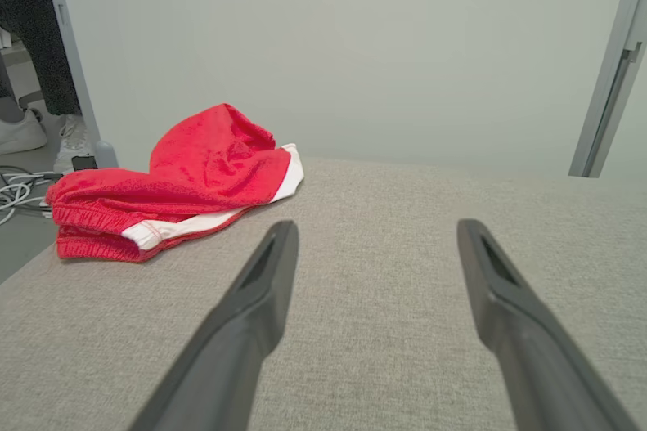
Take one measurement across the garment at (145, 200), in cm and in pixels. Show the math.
Physical span ~ 22.4 cm
Edge pixels: (57, 242), (274, 140)
Span in the image = sqrt((274 - 57)**2 + (242 - 140)**2) = 240 px
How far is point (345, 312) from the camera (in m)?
0.262
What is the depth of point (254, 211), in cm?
37.5
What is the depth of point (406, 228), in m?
0.354
